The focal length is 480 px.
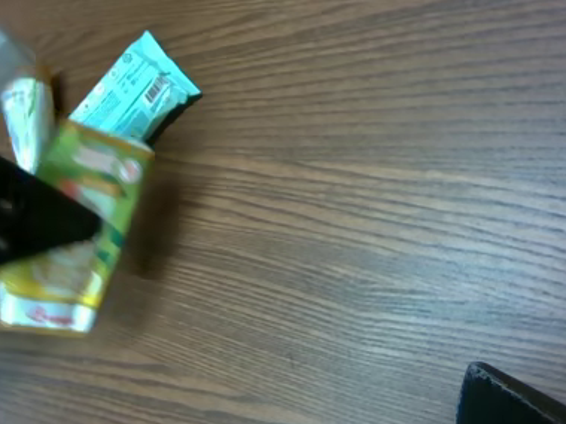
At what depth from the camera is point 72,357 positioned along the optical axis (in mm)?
386

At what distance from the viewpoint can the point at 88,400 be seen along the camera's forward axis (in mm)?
370

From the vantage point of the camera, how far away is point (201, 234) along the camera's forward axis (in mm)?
362

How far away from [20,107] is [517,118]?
39.3cm

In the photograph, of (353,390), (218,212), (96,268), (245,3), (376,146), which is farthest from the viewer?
(245,3)

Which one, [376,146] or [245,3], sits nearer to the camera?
[376,146]

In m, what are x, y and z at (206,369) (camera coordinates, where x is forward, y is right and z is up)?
(0.337, -0.055, -0.112)

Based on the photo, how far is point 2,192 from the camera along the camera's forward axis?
0.763 ft

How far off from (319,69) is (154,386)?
0.263 meters

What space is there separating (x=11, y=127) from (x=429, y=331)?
385 mm

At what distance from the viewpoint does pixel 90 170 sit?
10.79 inches

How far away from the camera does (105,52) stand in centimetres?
44.7

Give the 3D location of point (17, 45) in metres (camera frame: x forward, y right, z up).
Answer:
(0.241, -0.142, 0.089)

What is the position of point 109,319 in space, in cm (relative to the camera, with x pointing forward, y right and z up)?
(37.9, -14.2, -8.8)

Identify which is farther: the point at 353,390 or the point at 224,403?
the point at 224,403

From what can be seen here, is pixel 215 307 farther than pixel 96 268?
Yes

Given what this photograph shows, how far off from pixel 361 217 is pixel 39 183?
19.6cm

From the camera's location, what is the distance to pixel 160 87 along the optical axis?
1.260ft

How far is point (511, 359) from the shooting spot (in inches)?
10.70

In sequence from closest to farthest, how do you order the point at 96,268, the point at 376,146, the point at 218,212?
the point at 96,268 < the point at 376,146 < the point at 218,212

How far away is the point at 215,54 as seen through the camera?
1.289 ft

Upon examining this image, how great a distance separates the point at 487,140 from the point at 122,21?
0.340 m

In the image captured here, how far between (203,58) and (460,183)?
0.739 ft
